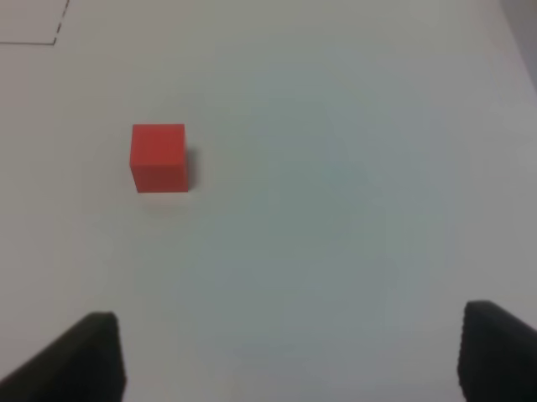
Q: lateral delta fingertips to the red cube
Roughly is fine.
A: Left 8 cm
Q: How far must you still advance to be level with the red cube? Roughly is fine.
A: 28 cm
